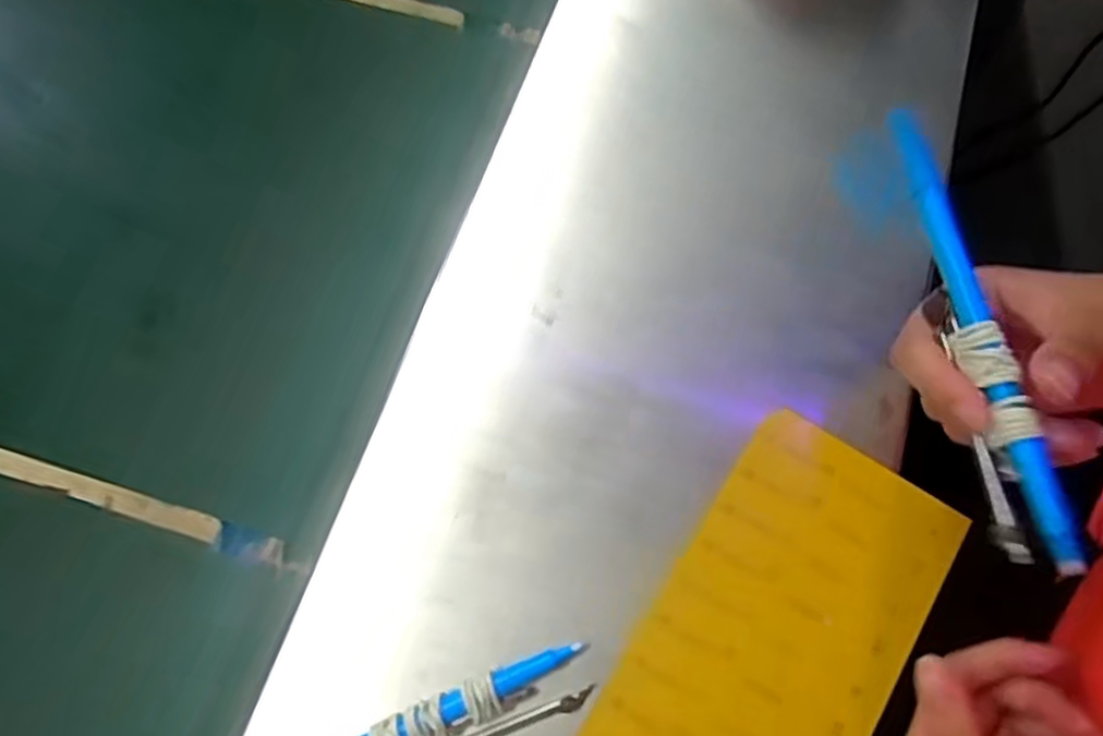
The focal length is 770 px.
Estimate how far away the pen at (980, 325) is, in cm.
26.7
